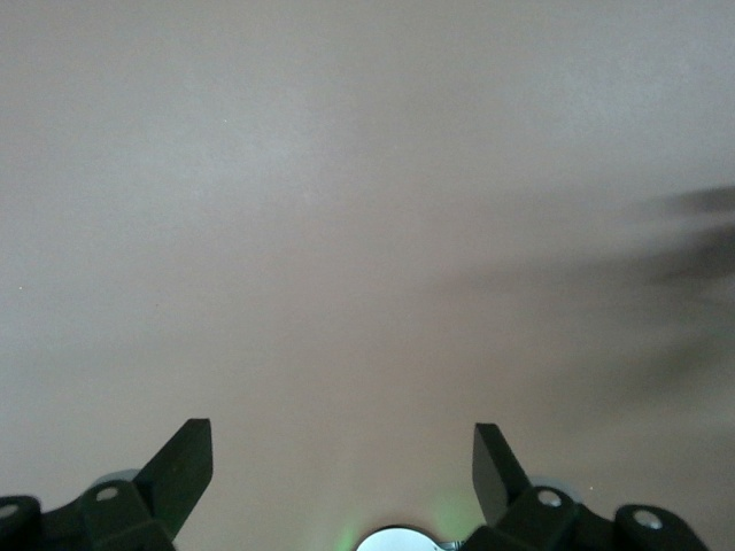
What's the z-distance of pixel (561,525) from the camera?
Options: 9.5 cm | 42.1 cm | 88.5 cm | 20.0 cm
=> 9.5 cm
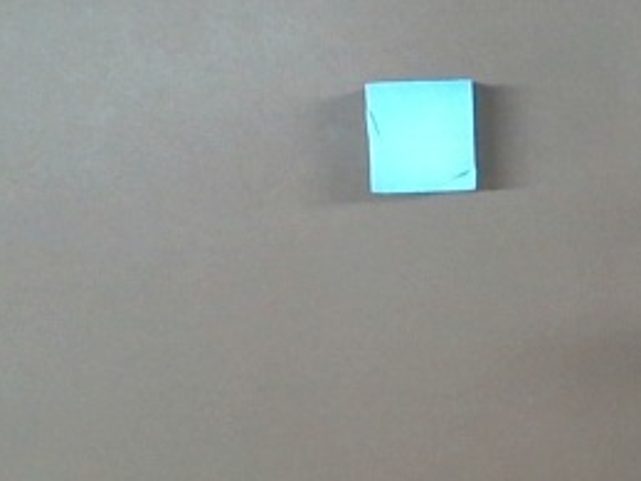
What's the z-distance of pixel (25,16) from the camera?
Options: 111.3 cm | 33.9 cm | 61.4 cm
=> 61.4 cm
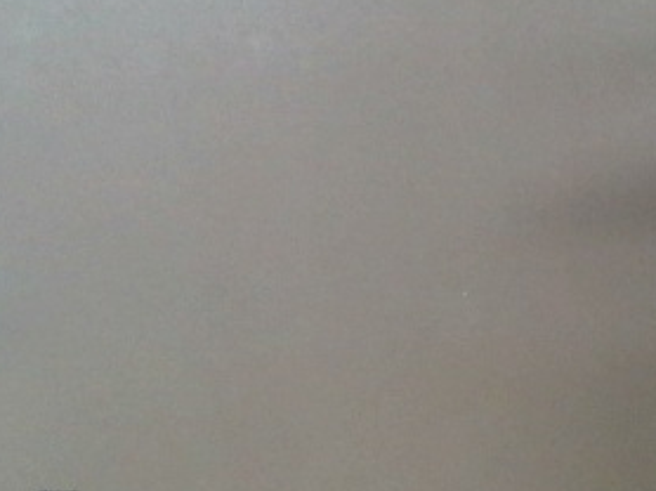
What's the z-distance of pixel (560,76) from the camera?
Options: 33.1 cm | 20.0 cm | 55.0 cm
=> 55.0 cm
